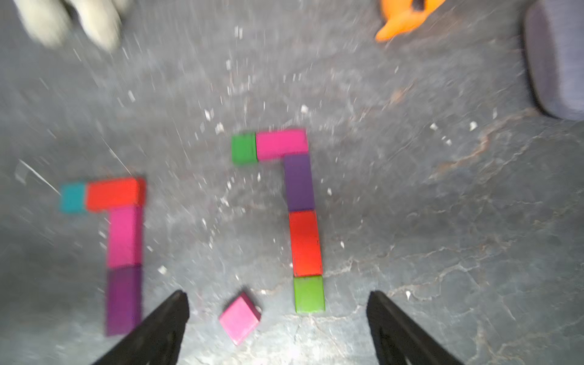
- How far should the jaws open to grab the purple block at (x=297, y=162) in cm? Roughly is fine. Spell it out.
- Three centimetres
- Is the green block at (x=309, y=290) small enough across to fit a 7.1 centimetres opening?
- Yes
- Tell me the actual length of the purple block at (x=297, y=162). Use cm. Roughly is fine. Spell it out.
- Six centimetres
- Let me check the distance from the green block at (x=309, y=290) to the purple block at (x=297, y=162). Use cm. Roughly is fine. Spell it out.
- Thirteen centimetres
